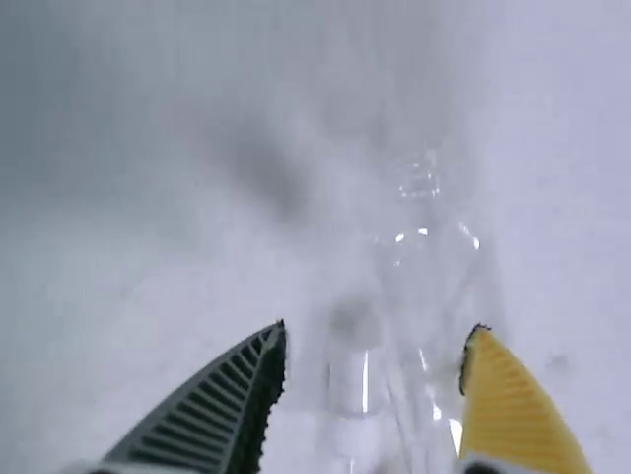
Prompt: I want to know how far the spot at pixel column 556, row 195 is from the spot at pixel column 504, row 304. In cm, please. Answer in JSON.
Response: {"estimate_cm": 4.3}

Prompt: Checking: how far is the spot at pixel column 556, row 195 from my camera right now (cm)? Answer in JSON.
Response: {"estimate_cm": 15.1}

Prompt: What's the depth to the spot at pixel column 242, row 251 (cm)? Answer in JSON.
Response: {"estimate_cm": 14.8}

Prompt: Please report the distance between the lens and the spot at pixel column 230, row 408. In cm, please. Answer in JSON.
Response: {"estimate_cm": 9.0}

